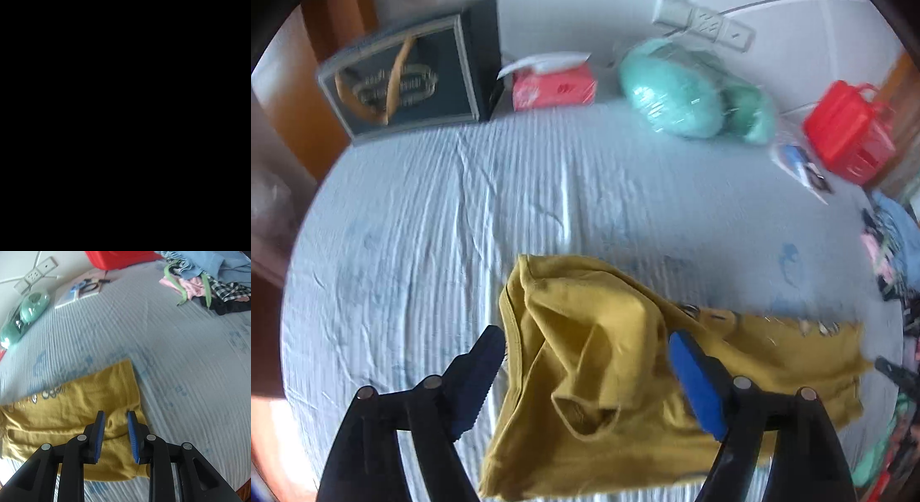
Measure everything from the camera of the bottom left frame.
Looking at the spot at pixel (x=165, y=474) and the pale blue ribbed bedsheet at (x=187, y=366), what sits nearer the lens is the spot at pixel (x=165, y=474).
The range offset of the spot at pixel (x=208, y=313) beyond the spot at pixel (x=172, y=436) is 0.045m.
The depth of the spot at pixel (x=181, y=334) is 0.194m.
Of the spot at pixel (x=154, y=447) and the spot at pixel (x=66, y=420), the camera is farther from the spot at pixel (x=66, y=420).
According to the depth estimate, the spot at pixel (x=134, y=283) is 0.271m from the camera.
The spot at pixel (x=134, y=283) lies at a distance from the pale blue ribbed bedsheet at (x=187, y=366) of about 0.280m.
